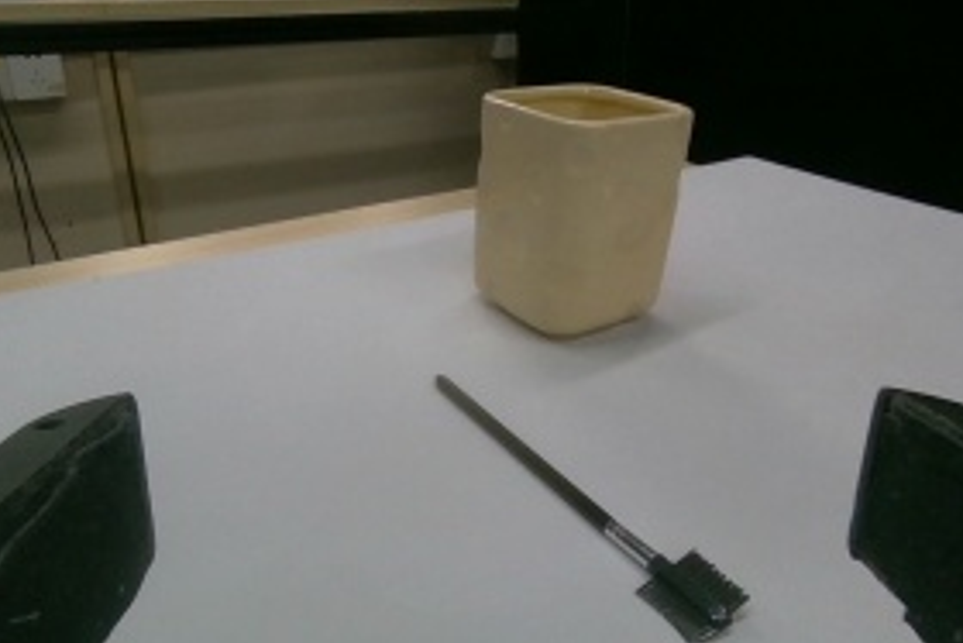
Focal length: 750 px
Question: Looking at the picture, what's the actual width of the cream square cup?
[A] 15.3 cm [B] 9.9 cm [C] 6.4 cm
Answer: [B]

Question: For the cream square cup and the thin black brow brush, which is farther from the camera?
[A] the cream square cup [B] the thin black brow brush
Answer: [A]

